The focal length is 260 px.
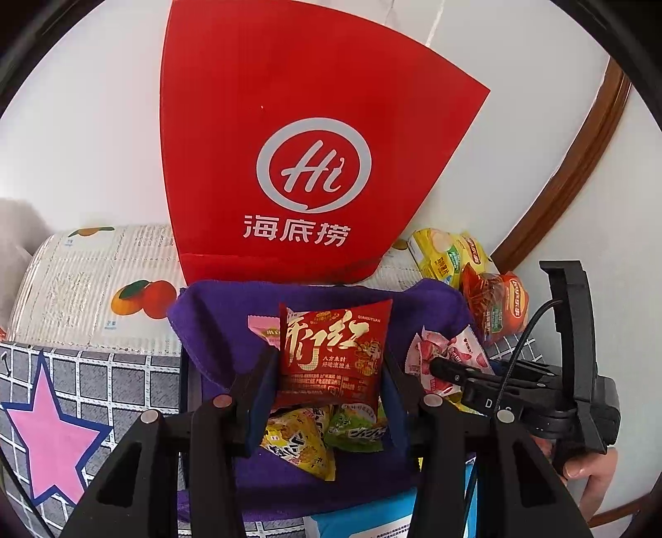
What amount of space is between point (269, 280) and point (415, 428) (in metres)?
0.23

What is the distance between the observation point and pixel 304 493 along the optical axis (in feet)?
0.54

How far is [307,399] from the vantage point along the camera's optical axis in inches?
3.83

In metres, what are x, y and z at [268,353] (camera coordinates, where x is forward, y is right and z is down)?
(0.103, -0.024, 0.028)

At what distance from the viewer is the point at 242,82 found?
106 millimetres

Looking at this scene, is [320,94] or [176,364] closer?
[320,94]

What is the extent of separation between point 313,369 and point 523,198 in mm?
600

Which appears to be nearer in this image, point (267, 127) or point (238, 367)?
point (267, 127)

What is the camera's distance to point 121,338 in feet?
0.63

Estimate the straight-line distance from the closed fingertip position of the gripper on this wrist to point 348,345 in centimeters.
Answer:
3.3

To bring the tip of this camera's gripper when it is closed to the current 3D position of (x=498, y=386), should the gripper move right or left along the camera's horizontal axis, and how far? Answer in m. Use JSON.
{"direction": "right", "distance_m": 0.113}

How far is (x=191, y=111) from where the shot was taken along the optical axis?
0.11 meters

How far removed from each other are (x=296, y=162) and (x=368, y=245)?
0.399ft

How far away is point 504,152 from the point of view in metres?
0.31

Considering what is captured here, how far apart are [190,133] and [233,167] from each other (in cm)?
4.1

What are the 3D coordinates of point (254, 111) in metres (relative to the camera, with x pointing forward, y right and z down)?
(0.125, -0.044, -0.108)

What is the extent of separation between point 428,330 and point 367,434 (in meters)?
0.15

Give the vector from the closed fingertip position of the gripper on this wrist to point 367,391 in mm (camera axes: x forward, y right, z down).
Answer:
(-35, 17, 7)

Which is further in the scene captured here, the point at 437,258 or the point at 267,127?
the point at 437,258

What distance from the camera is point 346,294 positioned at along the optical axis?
270 millimetres

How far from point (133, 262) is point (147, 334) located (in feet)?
0.34

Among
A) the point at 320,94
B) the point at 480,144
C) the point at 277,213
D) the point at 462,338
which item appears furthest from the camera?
the point at 480,144

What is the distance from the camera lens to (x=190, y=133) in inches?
4.91

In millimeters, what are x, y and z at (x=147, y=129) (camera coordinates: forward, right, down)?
(186, -197, -174)

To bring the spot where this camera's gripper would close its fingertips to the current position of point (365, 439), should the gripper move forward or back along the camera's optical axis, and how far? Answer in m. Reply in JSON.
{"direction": "forward", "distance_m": 0.055}

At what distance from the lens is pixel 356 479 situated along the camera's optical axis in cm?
18.1

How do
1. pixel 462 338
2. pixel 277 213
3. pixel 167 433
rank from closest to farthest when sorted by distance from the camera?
1. pixel 167 433
2. pixel 277 213
3. pixel 462 338
